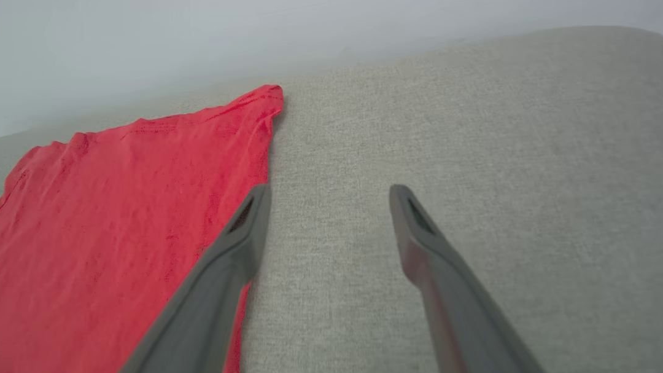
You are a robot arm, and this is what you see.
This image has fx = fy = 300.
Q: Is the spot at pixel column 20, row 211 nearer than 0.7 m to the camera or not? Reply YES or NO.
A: YES.
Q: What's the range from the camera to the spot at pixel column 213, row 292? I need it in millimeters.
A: It's about 69 mm away.
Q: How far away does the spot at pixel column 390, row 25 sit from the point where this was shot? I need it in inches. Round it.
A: Estimated at 17 in.
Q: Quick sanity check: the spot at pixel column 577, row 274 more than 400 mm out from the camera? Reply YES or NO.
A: NO.
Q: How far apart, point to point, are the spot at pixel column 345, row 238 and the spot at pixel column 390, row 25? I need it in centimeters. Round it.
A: Straight line: 37 cm.
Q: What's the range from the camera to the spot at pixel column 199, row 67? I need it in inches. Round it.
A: I'd estimate 20 in.
